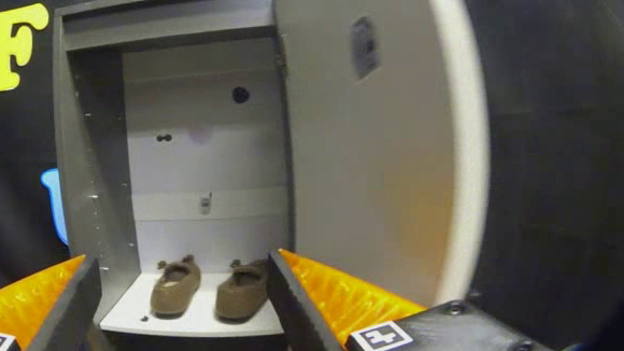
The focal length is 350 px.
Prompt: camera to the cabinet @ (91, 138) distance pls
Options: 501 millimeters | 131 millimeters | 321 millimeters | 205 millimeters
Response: 501 millimeters

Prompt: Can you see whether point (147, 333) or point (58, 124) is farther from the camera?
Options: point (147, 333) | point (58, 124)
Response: point (147, 333)

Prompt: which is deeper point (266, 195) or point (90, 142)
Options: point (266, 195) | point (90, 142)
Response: point (266, 195)

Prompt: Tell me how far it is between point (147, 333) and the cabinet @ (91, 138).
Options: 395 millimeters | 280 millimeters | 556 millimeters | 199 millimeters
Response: 395 millimeters

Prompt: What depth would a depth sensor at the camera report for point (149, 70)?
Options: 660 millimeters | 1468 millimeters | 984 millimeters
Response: 660 millimeters

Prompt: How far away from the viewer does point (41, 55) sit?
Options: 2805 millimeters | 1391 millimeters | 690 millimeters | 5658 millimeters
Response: 690 millimeters

